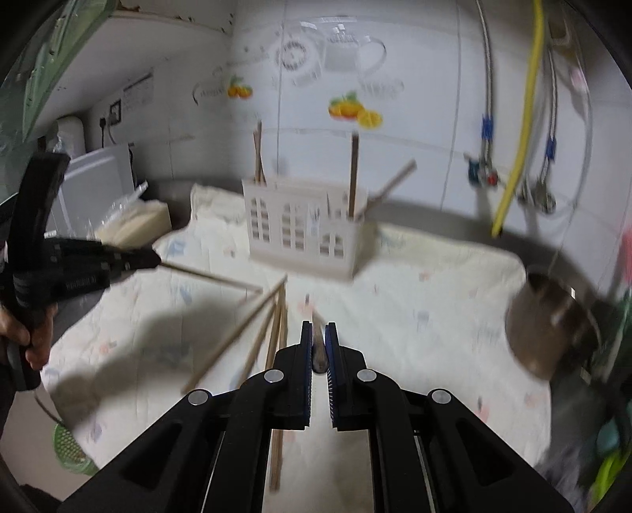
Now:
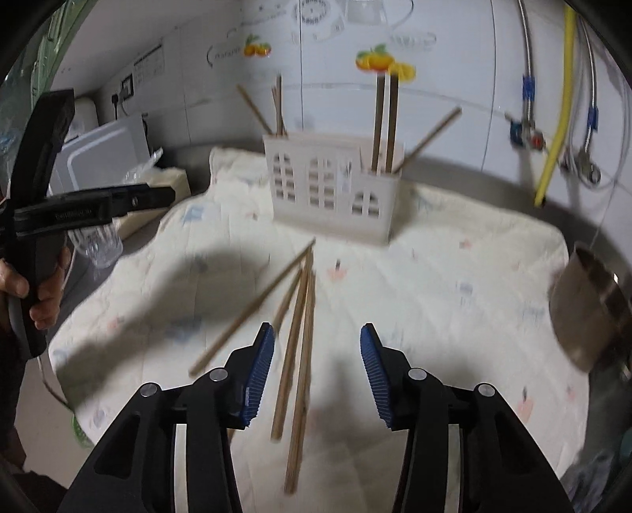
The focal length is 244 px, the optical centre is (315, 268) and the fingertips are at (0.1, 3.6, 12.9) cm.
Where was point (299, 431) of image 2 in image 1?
[279, 438]
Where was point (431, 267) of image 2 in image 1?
[391, 299]
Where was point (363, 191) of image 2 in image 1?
[330, 234]
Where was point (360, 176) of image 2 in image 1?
[327, 221]
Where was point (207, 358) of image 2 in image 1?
[196, 380]
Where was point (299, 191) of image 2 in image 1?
[273, 233]
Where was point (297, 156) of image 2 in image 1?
[272, 201]
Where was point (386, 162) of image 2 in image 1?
[349, 210]
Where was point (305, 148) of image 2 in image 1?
[280, 194]
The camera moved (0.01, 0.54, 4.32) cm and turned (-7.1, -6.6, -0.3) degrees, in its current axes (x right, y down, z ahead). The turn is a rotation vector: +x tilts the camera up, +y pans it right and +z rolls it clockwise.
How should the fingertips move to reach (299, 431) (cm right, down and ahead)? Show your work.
Same point in image 1: (279, 438)
Lens distortion: too large to triangulate
Depth: about 15.7 cm
Right of the camera: about -1.2 cm
Down from the camera: about 12.6 cm
From the fingertips = (right, down, depth) - fingertips = (-1.2, 12.6, 15.7) - (0.1, 3.6, 12.9) = (-1.3, 9.0, 2.8) cm
Between the fingers? no
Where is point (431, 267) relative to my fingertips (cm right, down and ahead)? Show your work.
Same point in image 1: (391, 299)
Lens distortion: small
Corrected for the turn = (391, 299) rotated by (7.1, 6.6, 0.3) degrees = (422, 270)
Parallax in x = 422 - 431 = -9 px, too small to triangulate
Depth: about 30.1 cm
Right of the camera: about 15.6 cm
Down from the camera: about -0.1 cm
From the fingertips = (right, down, depth) - fingertips = (15.6, -0.1, 30.1) - (0.1, 3.6, 12.9) = (15.5, -3.7, 17.2) cm
Between the fingers? no
